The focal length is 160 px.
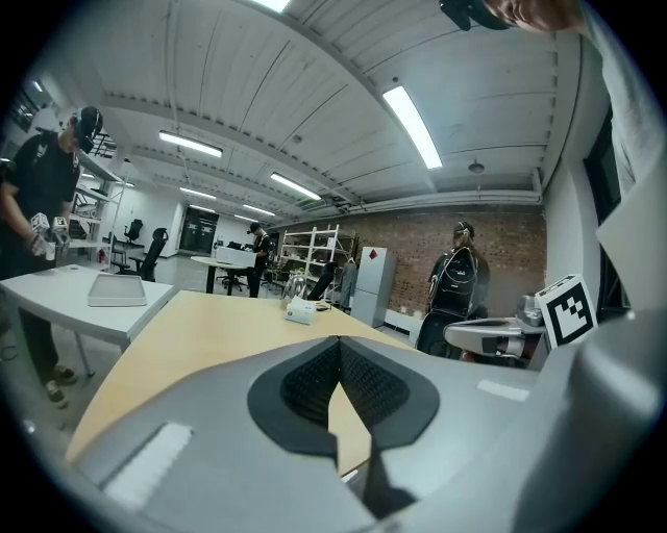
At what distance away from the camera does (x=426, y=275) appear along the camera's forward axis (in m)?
2.658

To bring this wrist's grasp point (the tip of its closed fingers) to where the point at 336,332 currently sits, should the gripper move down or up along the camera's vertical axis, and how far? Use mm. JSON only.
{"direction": "down", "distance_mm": 281}

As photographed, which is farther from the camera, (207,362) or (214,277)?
(214,277)

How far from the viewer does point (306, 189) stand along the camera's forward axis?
3080 millimetres

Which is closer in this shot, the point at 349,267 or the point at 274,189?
the point at 349,267

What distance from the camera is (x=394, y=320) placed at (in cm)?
286.4

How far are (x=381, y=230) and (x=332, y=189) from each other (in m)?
1.407

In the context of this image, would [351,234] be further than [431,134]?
Yes

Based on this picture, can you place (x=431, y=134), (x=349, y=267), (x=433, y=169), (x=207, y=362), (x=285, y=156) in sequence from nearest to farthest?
1. (x=207, y=362)
2. (x=431, y=134)
3. (x=433, y=169)
4. (x=285, y=156)
5. (x=349, y=267)

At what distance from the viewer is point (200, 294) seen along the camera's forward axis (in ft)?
2.379

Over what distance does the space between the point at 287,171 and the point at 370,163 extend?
1752mm

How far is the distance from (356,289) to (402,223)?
1.700 m

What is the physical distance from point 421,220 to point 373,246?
1171 millimetres

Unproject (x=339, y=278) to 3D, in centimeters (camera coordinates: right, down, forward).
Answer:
(9.7, 42.5, 394.2)

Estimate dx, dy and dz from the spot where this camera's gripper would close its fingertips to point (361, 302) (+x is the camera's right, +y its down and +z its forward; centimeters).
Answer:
(46.7, 70.3, 272.3)

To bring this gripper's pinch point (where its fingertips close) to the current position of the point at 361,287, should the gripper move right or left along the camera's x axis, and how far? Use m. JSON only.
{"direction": "right", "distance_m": 0.470}

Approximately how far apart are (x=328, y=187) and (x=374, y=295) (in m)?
2.359

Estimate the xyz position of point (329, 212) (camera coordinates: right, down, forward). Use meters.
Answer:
(-0.164, -1.446, 4.523)

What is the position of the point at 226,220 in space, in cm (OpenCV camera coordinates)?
(-362.7, -138.9, 455.4)

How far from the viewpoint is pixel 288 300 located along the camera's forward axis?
88.0cm

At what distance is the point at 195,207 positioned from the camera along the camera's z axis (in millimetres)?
3906

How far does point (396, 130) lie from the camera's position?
158.3 centimetres

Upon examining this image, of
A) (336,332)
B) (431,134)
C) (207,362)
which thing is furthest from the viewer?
(431,134)

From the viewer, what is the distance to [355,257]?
11.702 ft

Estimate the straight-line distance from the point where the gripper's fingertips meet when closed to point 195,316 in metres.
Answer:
0.702

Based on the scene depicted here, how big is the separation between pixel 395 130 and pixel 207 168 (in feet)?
13.308

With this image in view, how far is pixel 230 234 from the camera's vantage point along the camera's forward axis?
4.709 metres
